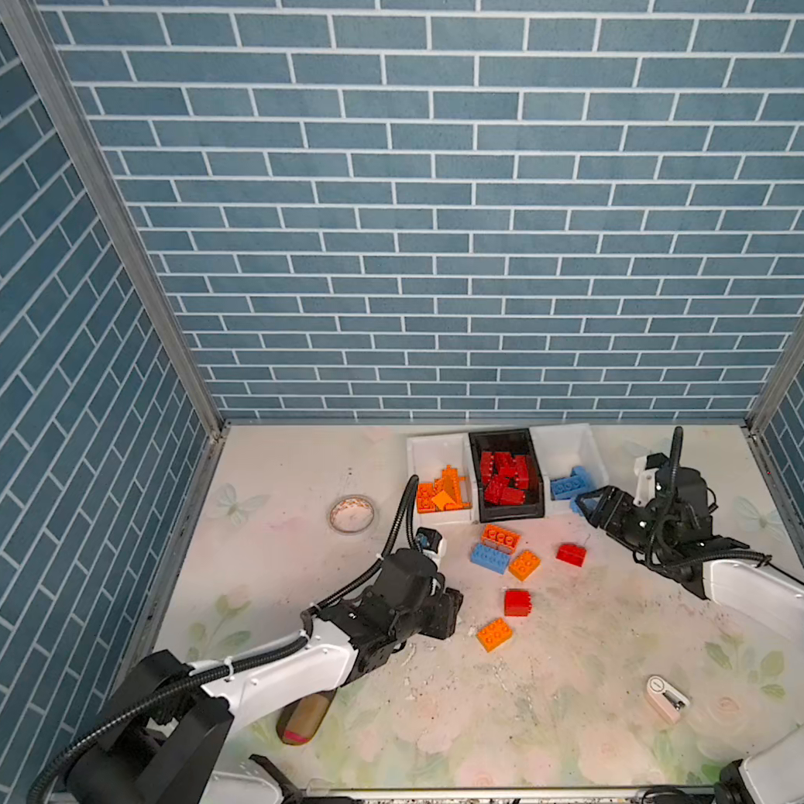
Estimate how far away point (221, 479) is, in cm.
114.4
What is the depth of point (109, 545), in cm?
90.7
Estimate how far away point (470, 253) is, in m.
0.97
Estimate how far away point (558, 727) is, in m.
0.84
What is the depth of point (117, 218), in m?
0.90
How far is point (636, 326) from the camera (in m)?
1.08
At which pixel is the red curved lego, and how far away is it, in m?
(565, 552), 1.020 m
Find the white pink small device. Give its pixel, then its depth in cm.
(665, 697), 84.6 cm
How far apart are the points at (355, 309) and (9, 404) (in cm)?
54.9
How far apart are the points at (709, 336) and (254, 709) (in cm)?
100.8
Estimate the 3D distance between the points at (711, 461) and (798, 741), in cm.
71.5
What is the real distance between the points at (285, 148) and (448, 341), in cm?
42.0
